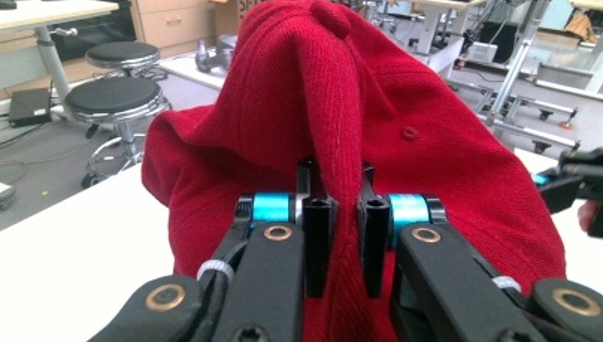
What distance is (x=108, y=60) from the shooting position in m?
1.436

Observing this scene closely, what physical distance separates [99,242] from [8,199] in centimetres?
127.6

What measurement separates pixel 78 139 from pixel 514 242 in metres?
1.988

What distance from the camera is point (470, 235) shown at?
0.107 metres

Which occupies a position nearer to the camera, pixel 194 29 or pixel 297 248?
pixel 297 248

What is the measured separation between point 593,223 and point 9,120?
2293 millimetres

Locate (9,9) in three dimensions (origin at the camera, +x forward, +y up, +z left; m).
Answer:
(1.183, 0.597, 1.079)

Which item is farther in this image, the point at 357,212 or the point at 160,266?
the point at 160,266

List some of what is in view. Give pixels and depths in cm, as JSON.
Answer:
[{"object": "cap", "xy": [342, 100], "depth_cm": 9.5}, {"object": "cardboard box", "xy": [233, 3], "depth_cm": 281.0}]

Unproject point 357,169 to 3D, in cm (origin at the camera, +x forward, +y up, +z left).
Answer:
(9.3, 0.0, -1.6)

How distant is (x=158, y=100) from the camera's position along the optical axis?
1.201 meters

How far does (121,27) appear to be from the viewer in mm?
2388

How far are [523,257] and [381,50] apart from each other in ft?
0.341

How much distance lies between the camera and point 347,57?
0.107m

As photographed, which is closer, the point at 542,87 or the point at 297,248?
the point at 297,248

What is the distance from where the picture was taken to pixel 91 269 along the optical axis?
336 mm

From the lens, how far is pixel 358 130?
97 mm

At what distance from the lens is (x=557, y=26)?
3710mm
